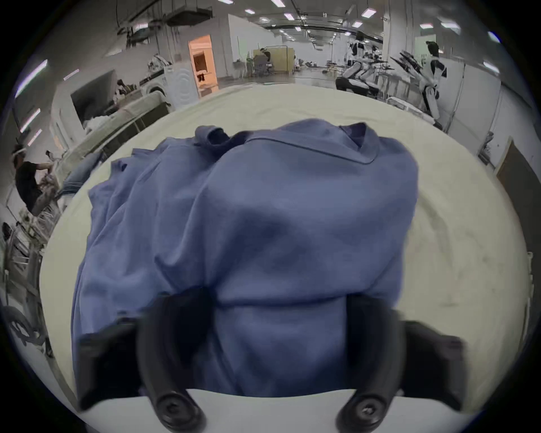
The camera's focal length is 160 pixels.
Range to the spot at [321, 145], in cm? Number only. 10.1
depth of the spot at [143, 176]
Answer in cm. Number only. 11.5
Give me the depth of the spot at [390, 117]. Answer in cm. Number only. 30.0
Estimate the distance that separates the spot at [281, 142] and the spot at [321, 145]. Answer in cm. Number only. 2.8
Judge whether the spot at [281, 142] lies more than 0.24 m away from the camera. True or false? false
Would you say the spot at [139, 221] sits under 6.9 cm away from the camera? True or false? false
